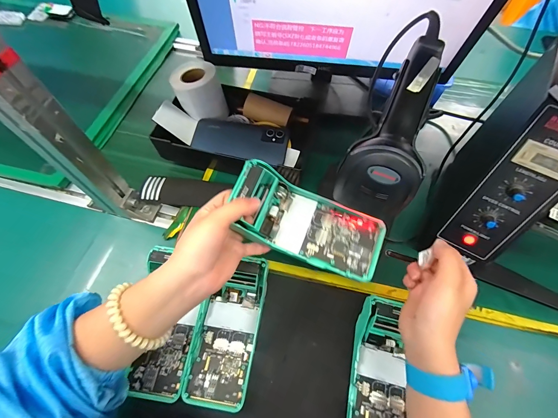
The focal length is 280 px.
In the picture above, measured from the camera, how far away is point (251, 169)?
0.29 metres

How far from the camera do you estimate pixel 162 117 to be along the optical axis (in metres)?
0.46

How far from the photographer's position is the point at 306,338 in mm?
369

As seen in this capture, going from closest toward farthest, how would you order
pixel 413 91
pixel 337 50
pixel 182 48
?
1. pixel 413 91
2. pixel 337 50
3. pixel 182 48

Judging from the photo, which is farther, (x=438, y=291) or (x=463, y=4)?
(x=463, y=4)

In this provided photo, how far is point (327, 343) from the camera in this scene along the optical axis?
0.37 metres

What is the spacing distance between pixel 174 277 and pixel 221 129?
0.30 meters

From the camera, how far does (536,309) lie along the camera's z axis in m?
0.37

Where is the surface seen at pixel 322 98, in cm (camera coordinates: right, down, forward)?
(9.1, -23.4, 58.0)

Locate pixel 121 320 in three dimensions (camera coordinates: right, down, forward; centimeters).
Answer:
(-13.9, 9.9, 24.3)

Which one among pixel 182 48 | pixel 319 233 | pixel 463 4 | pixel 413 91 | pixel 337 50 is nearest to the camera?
pixel 413 91

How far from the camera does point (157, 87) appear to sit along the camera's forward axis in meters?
0.62

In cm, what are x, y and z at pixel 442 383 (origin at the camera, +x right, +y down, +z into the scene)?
(14.5, 15.5, 24.4)

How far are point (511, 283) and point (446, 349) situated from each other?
0.21 m

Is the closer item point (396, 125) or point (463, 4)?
point (396, 125)

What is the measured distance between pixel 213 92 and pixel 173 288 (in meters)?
0.36

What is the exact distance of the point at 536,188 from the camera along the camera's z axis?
282 mm

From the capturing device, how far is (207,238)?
249 millimetres

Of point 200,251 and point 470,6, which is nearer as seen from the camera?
point 200,251

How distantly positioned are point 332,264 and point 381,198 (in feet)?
0.32

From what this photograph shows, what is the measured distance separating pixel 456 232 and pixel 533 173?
3.80 inches

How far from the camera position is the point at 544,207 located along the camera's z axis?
0.29m

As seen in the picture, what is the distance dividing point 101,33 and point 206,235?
2.468 ft
